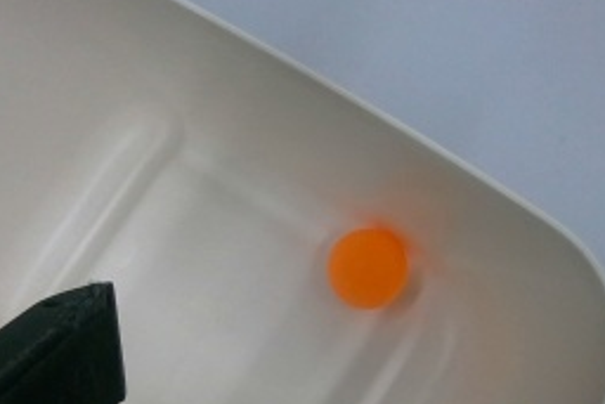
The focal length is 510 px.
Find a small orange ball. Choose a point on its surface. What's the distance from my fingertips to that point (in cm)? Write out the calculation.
Where the fingertips would meet: at (370, 301), depth ≈ 11.4 cm
Small orange ball: at (369, 268), depth ≈ 25.3 cm
Forward = object depth − fingertip depth = 25.3 − 11.4 = 13.9 cm
Right of the fingertips ≈ 1.2 cm
Down from the fingertips ≈ -0.7 cm
Straight-line distance = √(forward² + right² + down²) = √(13.9² + 1.2² + (-0.7)²) = 14.0 cm
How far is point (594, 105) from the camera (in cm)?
28.6
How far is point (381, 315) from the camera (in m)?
0.276
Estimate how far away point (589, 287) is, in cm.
13.4
